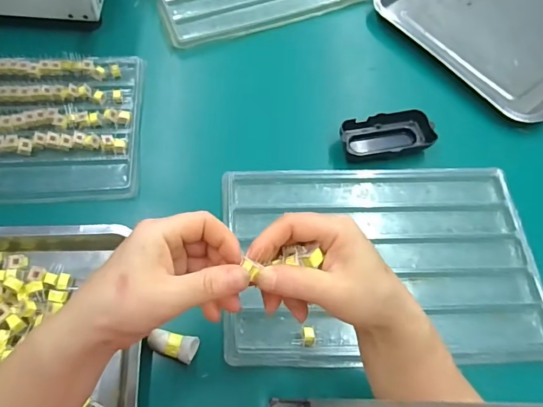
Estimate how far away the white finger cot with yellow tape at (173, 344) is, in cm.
39.8
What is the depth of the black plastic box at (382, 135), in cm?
50.7
